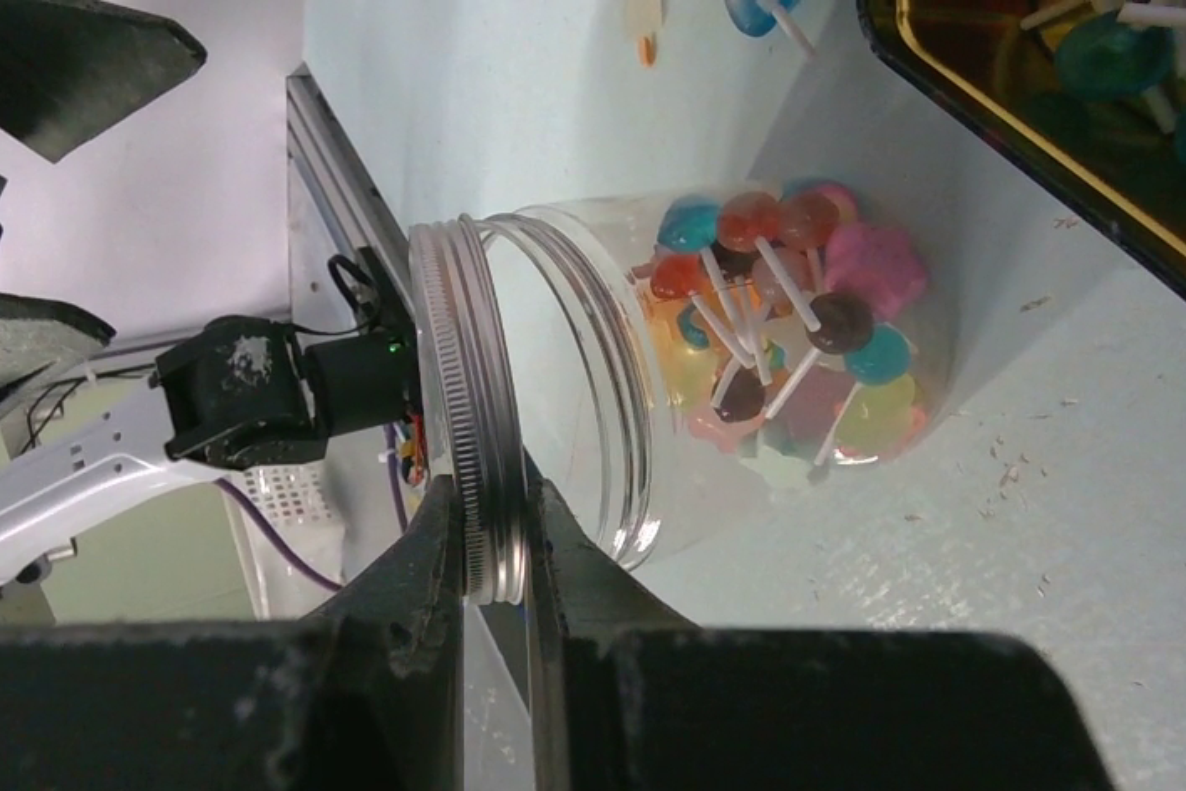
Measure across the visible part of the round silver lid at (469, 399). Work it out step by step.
Physical size ≈ 7.1 cm
Edge pixels: (441, 223), (501, 601)
Apparent size = √((501 − 441)² + (601 − 223)²) = 383 px
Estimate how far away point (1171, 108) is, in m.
0.11
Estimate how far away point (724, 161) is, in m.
0.22
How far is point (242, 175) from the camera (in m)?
0.68
